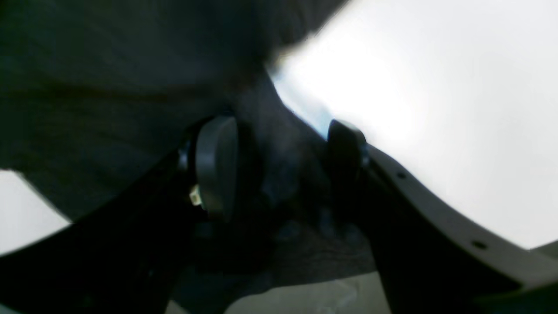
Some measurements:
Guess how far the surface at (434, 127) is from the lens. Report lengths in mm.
About 133 mm.

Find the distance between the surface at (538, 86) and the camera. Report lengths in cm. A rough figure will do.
About 12 cm.

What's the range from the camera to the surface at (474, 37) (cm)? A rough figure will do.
About 12 cm.

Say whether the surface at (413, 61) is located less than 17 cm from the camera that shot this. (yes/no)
Yes.

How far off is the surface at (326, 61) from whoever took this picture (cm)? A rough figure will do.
About 13 cm.

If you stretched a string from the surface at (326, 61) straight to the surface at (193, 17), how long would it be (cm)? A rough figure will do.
About 7 cm.

